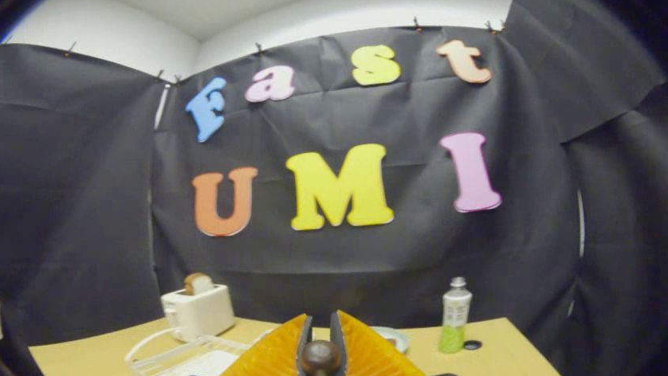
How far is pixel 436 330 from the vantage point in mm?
554

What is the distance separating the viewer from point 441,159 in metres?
0.818

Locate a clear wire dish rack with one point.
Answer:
(181, 362)

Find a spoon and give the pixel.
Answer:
[321, 356]

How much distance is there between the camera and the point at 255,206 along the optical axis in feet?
3.081

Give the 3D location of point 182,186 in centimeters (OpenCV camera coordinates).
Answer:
(-69.9, -2.3, 104.1)

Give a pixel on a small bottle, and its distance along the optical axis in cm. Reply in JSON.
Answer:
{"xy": [455, 316], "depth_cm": 43.4}

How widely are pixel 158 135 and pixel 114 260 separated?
0.773 metres

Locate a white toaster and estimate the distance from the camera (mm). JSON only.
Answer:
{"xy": [199, 311], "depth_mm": 545}

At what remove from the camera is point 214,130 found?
106.2 cm

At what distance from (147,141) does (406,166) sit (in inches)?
49.56

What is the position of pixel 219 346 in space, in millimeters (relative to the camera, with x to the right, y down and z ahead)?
(-294, 460, 488)

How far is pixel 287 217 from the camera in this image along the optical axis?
35.46 inches

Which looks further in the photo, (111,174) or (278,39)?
(278,39)

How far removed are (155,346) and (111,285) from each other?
54.2cm

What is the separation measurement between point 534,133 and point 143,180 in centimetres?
173.7

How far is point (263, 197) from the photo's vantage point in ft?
3.086

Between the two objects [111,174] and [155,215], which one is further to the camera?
[155,215]

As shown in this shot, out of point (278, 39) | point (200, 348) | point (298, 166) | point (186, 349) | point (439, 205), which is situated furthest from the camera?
point (278, 39)

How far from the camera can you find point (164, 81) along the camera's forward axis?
120.3 centimetres

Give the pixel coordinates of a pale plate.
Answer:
(394, 337)

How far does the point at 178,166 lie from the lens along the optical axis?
1070 millimetres
